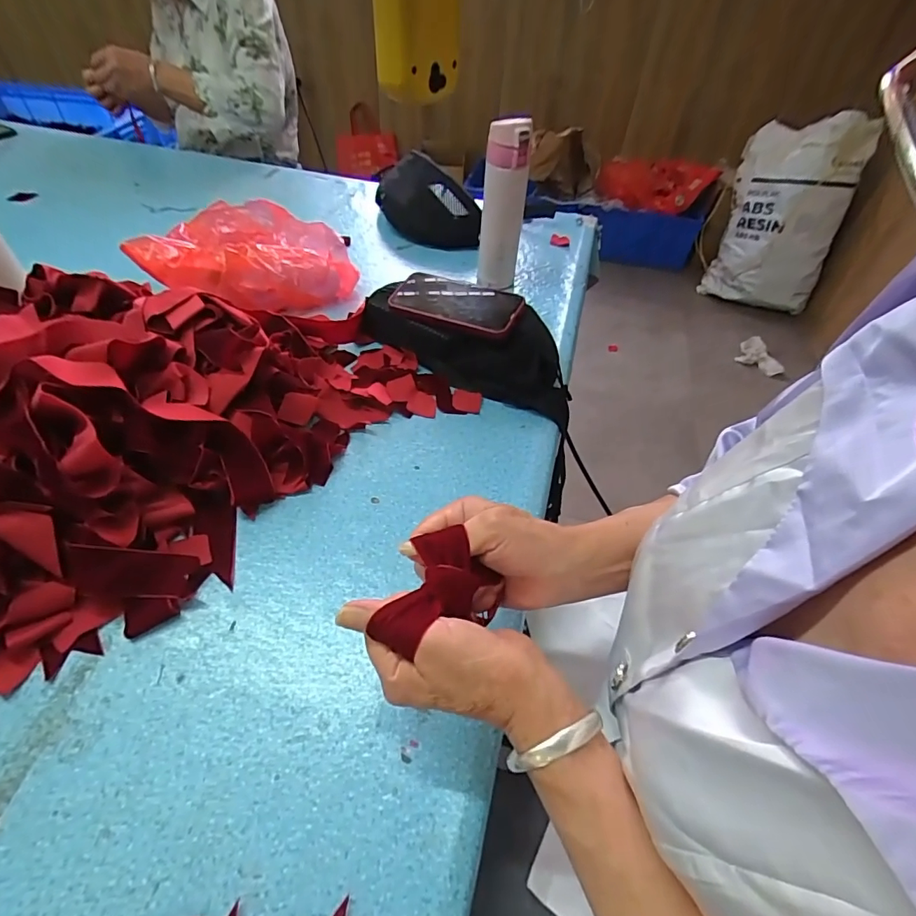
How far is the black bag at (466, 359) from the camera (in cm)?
60.6
